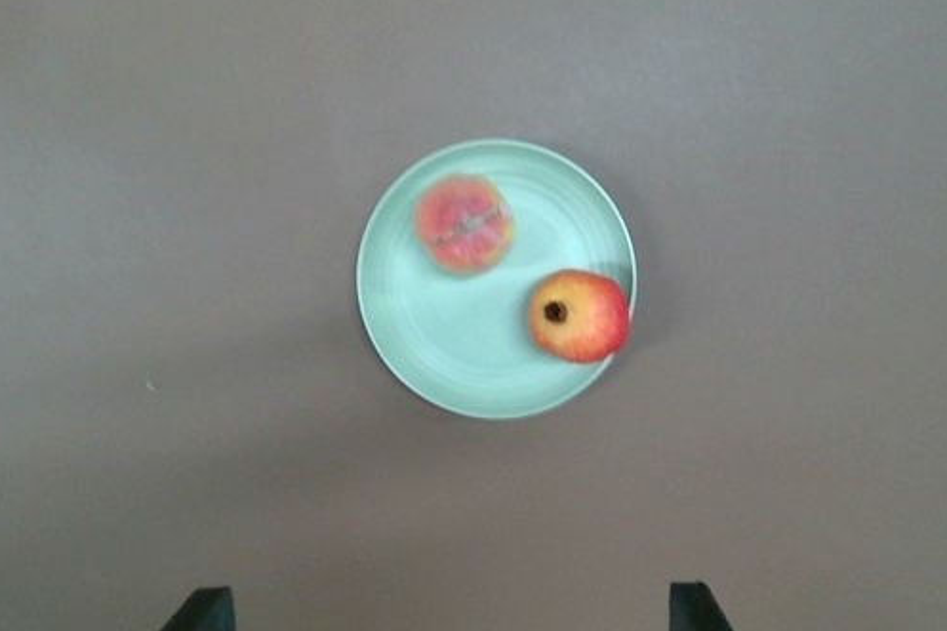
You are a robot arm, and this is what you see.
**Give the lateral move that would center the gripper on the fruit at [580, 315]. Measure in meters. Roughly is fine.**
right: 0.07

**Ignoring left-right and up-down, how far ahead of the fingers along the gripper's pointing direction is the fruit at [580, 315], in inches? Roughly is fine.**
15

